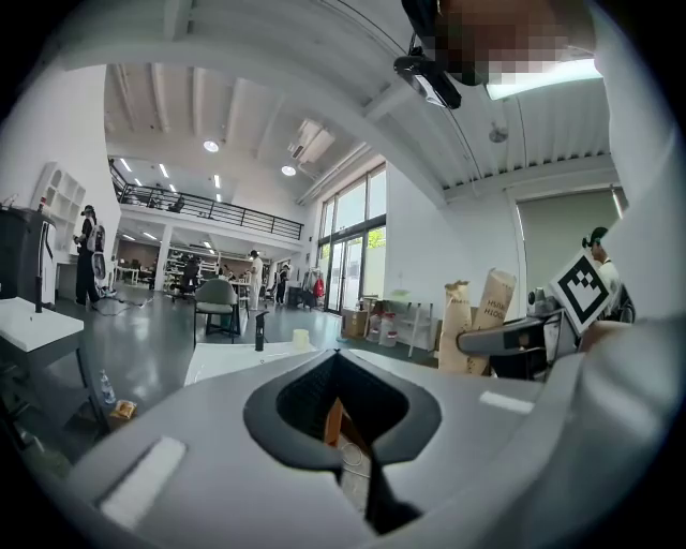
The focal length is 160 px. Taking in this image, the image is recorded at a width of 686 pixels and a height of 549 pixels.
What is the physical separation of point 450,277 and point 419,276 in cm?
54.7

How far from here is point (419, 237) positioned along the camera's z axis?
9.372 feet

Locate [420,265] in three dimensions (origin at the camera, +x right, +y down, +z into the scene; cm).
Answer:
(144.4, -12.5, 278.0)

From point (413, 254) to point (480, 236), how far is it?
121.7 centimetres

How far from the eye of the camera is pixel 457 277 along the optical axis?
2317mm

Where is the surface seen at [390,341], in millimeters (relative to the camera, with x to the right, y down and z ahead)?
(817, 1157, 2514)

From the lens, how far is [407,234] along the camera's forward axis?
303.9cm

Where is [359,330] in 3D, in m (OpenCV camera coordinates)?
(0.323, 1.054, 2.799)

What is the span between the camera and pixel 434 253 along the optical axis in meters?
2.625

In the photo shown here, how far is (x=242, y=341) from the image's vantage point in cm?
184.4

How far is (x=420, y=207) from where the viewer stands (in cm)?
288.3

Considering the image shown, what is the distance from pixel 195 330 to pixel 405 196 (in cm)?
438.4

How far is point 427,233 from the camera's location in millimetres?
2756

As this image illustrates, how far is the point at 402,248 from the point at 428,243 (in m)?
0.516

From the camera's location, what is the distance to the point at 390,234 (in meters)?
3.312

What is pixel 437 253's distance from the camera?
2.584 m
